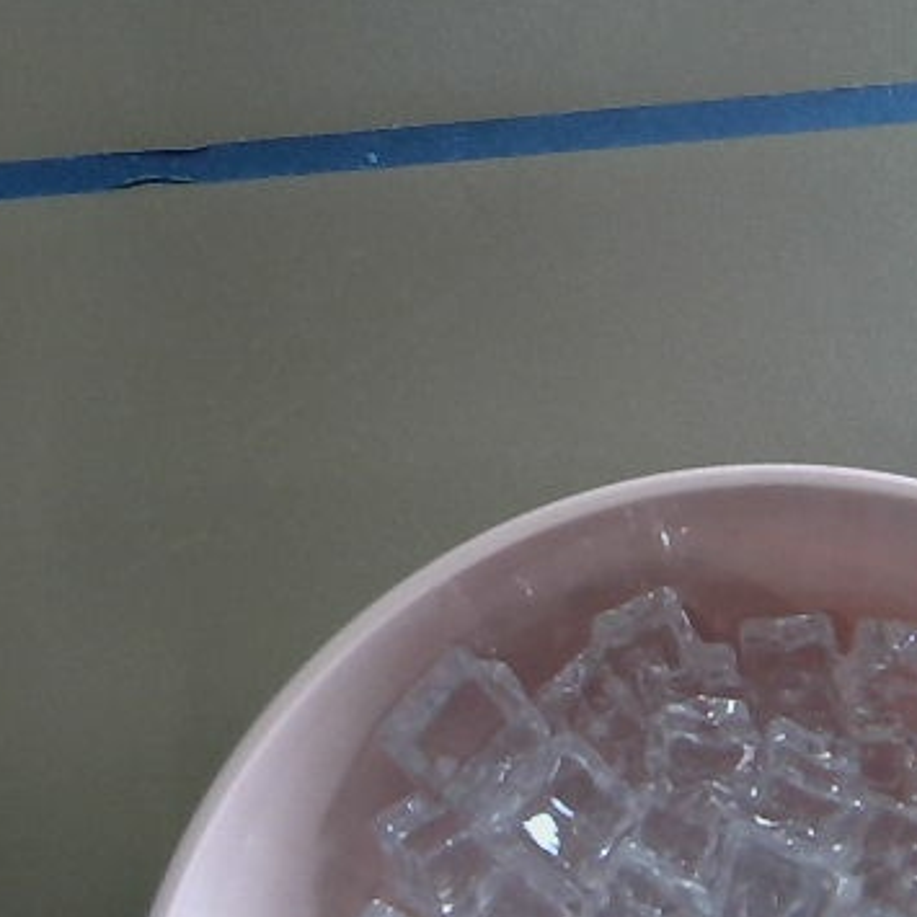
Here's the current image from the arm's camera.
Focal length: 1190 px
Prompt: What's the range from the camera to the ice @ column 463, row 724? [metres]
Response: 0.239 metres

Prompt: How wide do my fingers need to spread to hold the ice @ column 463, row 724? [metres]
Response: 0.028 metres

